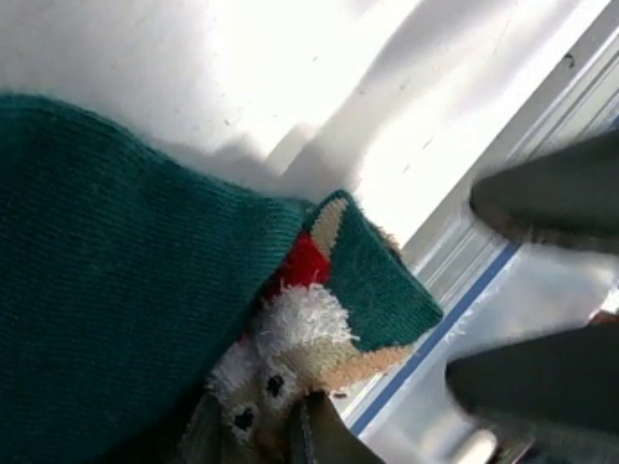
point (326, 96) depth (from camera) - 12.2 centimeters
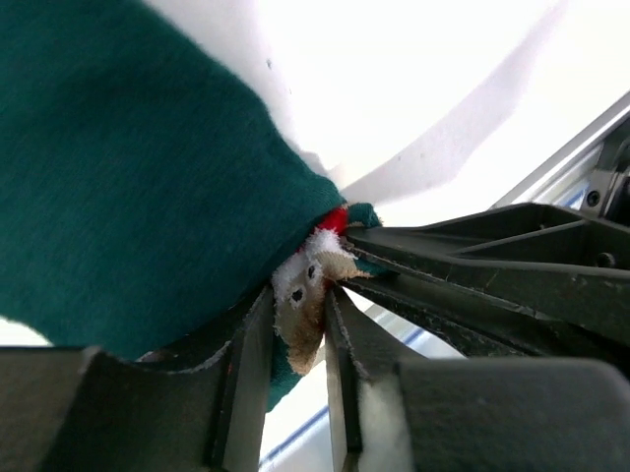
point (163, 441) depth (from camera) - 5.1 centimeters
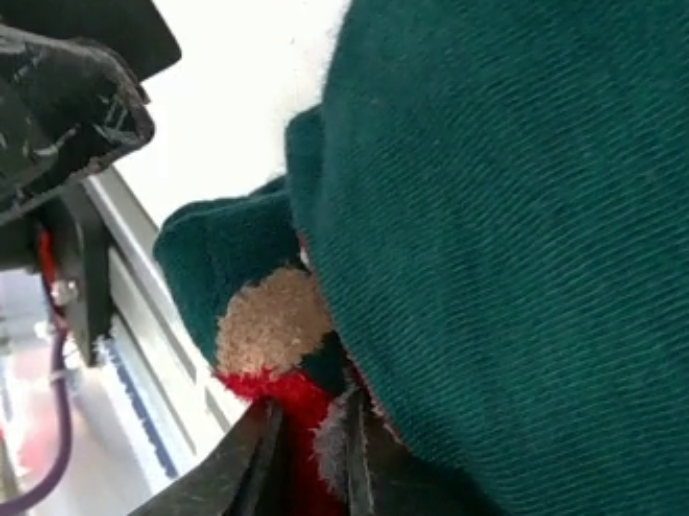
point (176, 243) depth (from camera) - 15.1 centimeters
